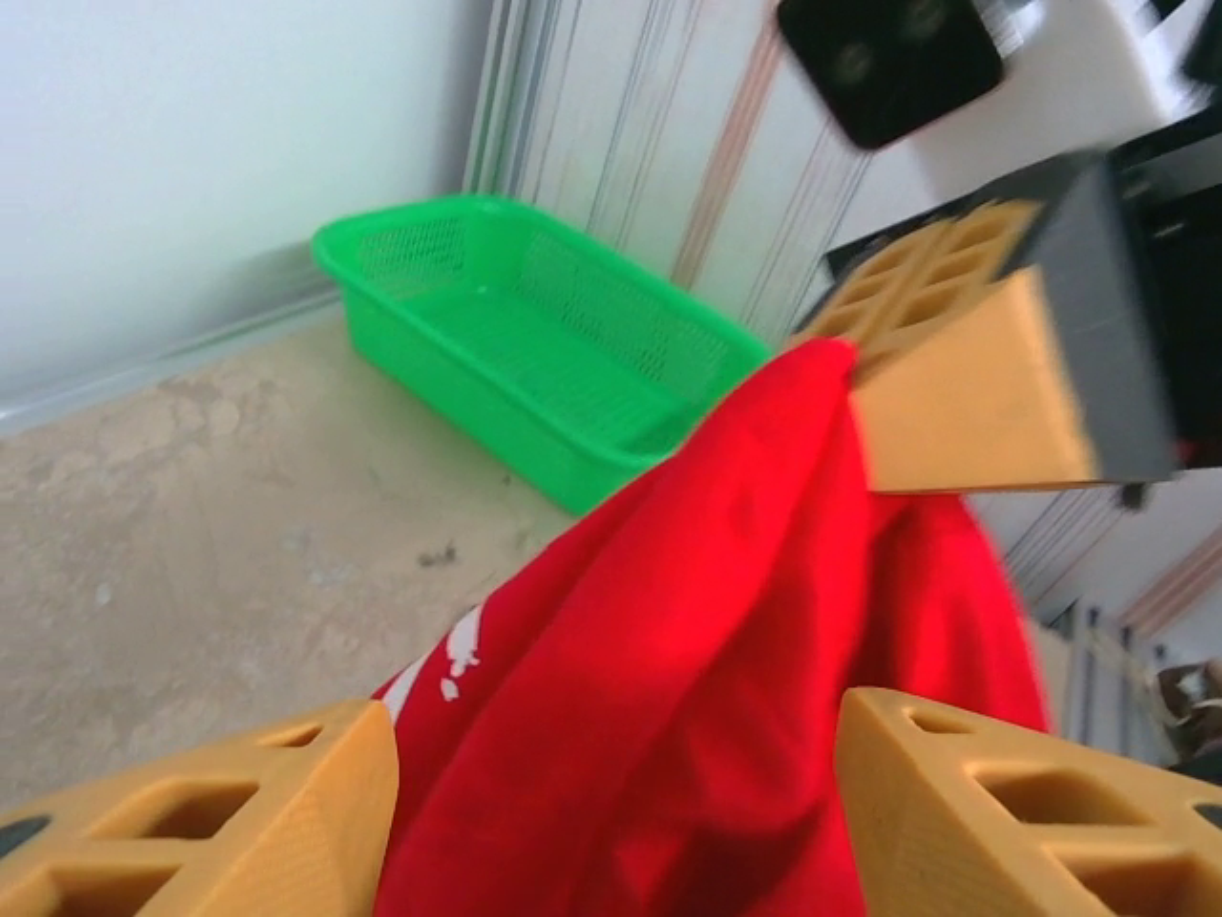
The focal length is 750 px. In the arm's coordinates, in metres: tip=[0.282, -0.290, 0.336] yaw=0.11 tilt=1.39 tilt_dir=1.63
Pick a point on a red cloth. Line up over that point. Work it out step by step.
Red cloth: pixel (625, 753)
Where the gripper would land: (580, 786)
Gap right in the image ≈ 0.005 m
Gap up in the image ≈ 0.003 m
Image right, in the arm's axes = (cos(yaw), sin(yaw)) = (cos(0.11), sin(0.11)) = (0.994, 0.110)
Image up, in the arm's axes = (-sin(yaw), cos(yaw)) = (-0.110, 0.994)
Move = gap right × image right + gap up × image up = 0.005 × (0.994, 0.110) + 0.003 × (-0.110, 0.994) = (0.005, 0.004) m
Target = tip + move = (0.282, -0.290) + (0.005, 0.004) = (0.287, -0.286) m
Distance to move = √(0.005² + 0.004²) = 0.006 m
Lined up to begin with (within 0.02 m)? 0.006 < 0.02, so yes
